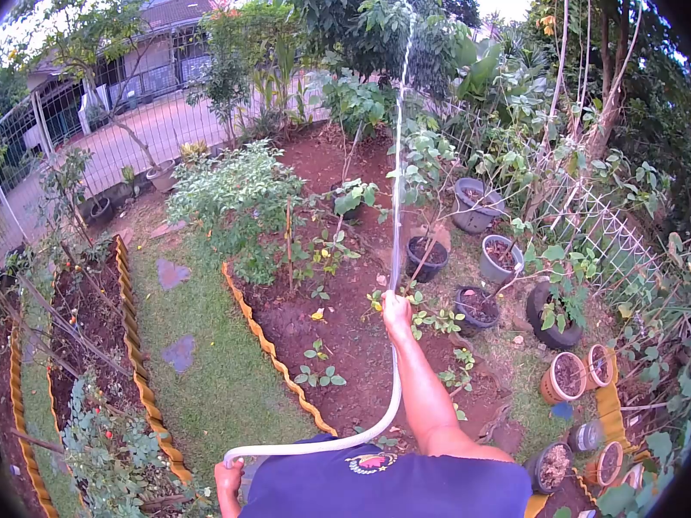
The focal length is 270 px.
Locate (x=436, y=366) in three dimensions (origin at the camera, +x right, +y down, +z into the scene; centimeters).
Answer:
(58.9, 69.0, 153.9)

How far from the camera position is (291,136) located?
349.1 centimetres

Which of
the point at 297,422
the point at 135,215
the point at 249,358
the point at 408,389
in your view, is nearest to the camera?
the point at 408,389

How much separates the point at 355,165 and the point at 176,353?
2.861 m

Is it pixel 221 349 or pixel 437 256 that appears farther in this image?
pixel 437 256

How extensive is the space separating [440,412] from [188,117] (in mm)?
3478

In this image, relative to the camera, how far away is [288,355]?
1.498m

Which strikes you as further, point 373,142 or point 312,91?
point 373,142

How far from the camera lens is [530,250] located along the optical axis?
1.415 m

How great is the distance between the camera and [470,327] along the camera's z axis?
171.3cm

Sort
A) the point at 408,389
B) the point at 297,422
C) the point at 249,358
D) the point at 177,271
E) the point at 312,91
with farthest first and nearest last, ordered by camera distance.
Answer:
the point at 177,271 > the point at 312,91 > the point at 249,358 > the point at 297,422 > the point at 408,389

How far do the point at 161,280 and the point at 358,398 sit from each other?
1753 mm

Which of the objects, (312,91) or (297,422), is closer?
(297,422)

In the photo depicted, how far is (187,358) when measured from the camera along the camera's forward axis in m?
1.409

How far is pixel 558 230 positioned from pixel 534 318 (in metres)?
1.515

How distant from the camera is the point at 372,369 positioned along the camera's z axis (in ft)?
4.970

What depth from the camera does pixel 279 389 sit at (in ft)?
4.571

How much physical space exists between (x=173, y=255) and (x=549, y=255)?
2888 mm

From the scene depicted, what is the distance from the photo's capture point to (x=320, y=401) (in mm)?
1324

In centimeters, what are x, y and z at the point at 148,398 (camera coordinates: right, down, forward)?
(-115.0, 84.1, 107.6)

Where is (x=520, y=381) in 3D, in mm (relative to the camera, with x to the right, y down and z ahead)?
(1374, 960, 1573)

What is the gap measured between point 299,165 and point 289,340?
90.82 inches

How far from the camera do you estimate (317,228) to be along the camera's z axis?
7.011ft
